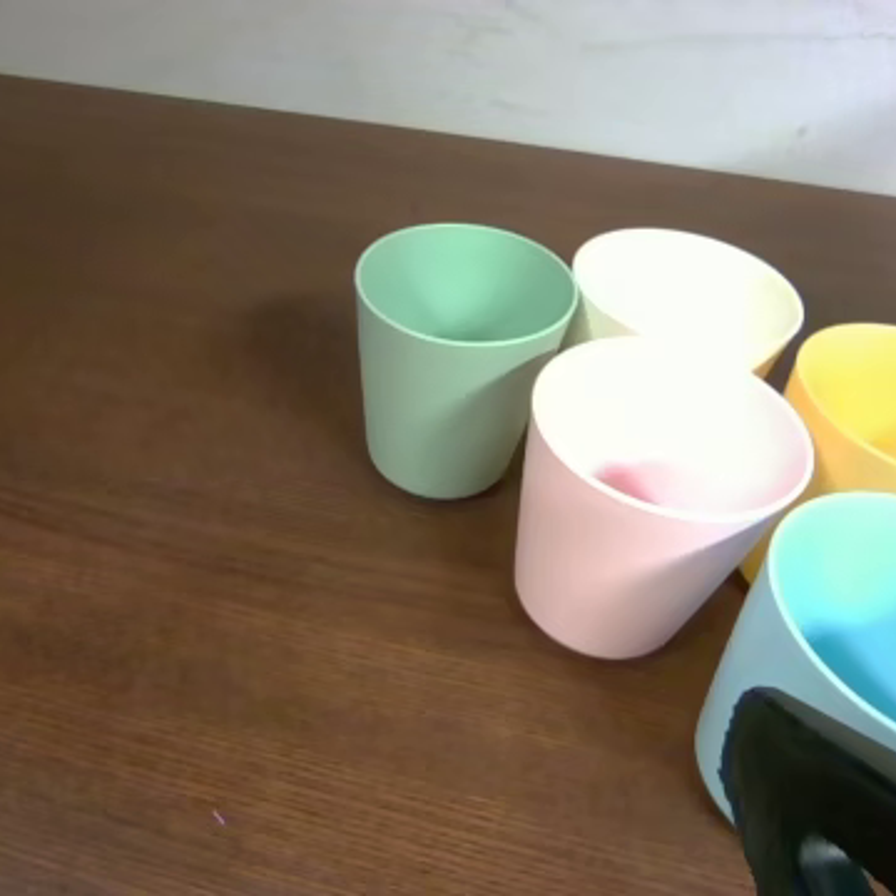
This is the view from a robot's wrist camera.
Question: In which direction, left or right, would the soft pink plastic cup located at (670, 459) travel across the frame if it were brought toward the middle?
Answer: Left.

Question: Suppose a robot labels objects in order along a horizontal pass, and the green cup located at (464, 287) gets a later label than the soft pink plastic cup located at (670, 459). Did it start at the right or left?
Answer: Right.

